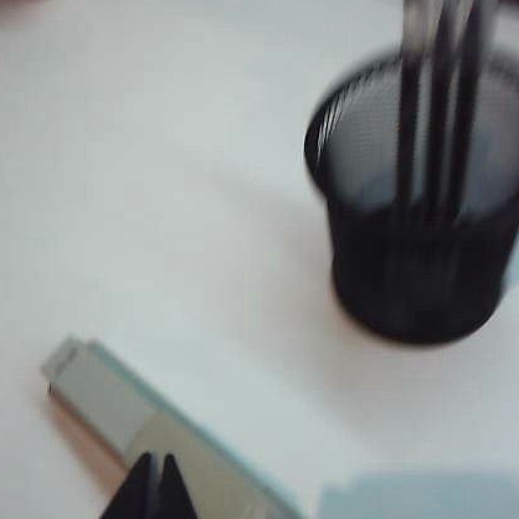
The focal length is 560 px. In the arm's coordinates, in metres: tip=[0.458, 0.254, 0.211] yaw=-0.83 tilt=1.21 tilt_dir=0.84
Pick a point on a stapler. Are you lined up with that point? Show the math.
Stapler: at (160, 430)
Where the gripper would land if lowered straight down: below the picture
Offset right in the picture ≈ -0.046 m
Offset up in the picture ≈ 0.052 m
Picture right, in the arm's axes = (cos(yaw), sin(yaw)) = (cos(-0.83), sin(-0.83)) = (0.675, -0.738)
Picture up, in the arm's axes = (-sin(yaw), cos(yaw)) = (0.738, 0.675)
Move = offset right × picture right + offset up × picture up = -0.046 × (0.675, -0.738) + 0.052 × (0.738, 0.675) = (0.007, 0.069) m
Goal = tip + move = (0.458, 0.254) + (0.007, 0.069) = (0.465, 0.323) m
Distance to move = √(0.007² + 0.069²) = 0.069 m
Lined up (within 0.02 m)? 0.069 ≥ 0.02, so no
